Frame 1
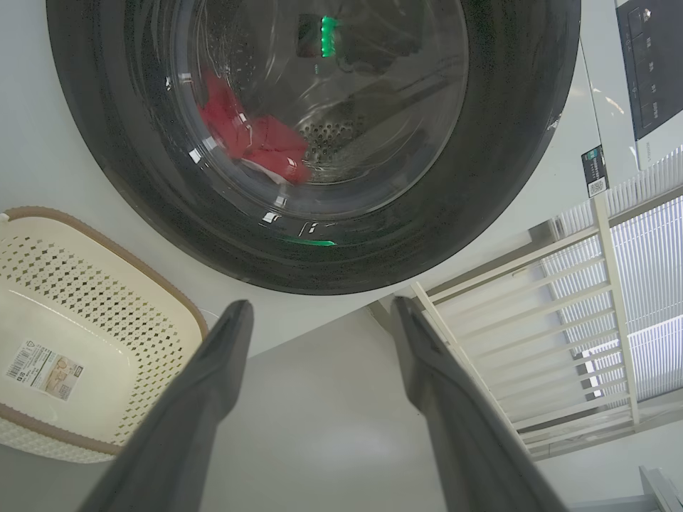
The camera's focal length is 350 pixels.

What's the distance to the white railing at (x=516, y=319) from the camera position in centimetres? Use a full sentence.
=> Seen from the camera, the white railing at (x=516, y=319) lies at a depth of 187.8 centimetres.
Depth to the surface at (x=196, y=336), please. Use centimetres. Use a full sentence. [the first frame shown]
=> The surface at (x=196, y=336) has a depth from the camera of 50.5 centimetres.
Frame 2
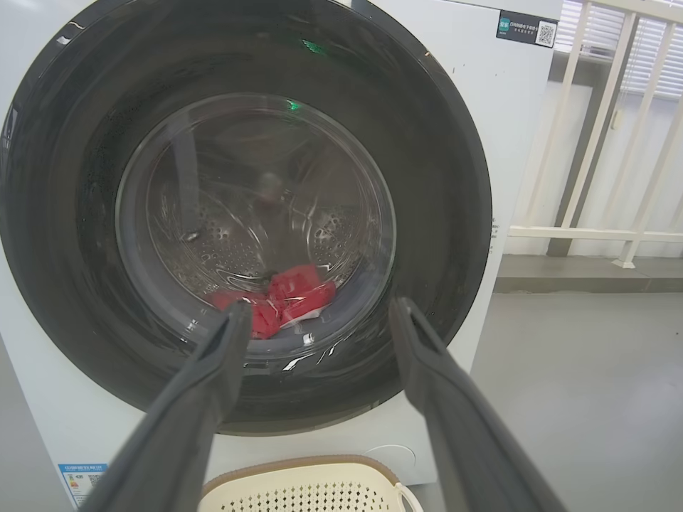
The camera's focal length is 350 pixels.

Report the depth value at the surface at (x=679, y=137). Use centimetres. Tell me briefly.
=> The camera depth at the surface at (x=679, y=137) is 145.6 centimetres.
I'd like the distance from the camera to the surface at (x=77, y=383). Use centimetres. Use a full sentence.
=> The surface at (x=77, y=383) appears at a camera distance of 40.4 centimetres.
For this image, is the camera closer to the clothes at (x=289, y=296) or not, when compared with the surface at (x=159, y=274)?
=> Nope.
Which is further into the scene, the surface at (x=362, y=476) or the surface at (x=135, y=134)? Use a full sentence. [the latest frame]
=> As for the surface at (x=362, y=476) and the surface at (x=135, y=134), the farther away is the surface at (x=362, y=476).
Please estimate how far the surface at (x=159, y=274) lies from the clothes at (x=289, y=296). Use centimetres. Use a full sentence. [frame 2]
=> Between the surface at (x=159, y=274) and the clothes at (x=289, y=296), the distance is 17.4 centimetres.
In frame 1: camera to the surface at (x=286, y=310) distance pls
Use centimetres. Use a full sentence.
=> Relative to the camera, the surface at (x=286, y=310) sits at a depth of 55.5 centimetres.
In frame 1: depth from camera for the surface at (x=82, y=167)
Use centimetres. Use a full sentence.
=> The camera sees the surface at (x=82, y=167) at a depth of 40.6 centimetres.
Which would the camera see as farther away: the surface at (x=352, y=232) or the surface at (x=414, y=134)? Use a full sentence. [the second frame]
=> Of the surface at (x=352, y=232) and the surface at (x=414, y=134), the one sitting further away is the surface at (x=352, y=232).
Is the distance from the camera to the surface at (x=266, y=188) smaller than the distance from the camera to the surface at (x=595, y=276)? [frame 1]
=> Yep.
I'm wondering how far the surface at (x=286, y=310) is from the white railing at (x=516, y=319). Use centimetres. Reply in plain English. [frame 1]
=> Straight-line distance, the white railing at (x=516, y=319) to the surface at (x=286, y=310): 170.6 centimetres.
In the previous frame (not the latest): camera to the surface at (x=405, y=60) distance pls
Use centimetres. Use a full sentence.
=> The range from the camera to the surface at (x=405, y=60) is 40.0 centimetres.
